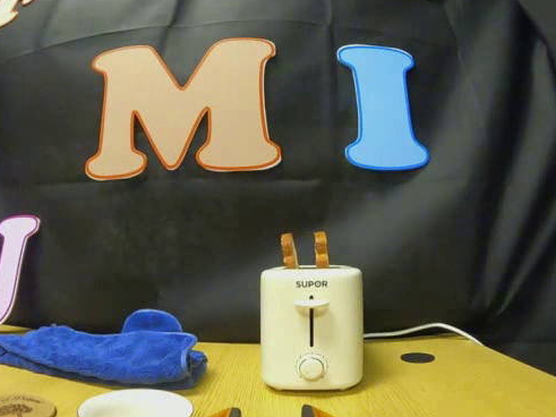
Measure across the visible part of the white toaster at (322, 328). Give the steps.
Real size ≈ 12.4 cm
Opposite edges: (261, 328), (362, 328)
Apparent size = 362 - 261 = 101 px
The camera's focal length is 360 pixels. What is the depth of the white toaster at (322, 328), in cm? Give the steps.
Distance from the camera = focal length * real size / apparent size = 360 * 12.4 / 101 = 44.2 cm
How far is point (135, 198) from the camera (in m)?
0.649
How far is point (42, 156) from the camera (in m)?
0.632
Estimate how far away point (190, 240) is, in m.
0.660
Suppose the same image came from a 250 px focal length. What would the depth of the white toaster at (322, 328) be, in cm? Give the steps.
Distance from the camera = focal length * real size / apparent size = 250 * 12.4 / 101 = 30.7 cm
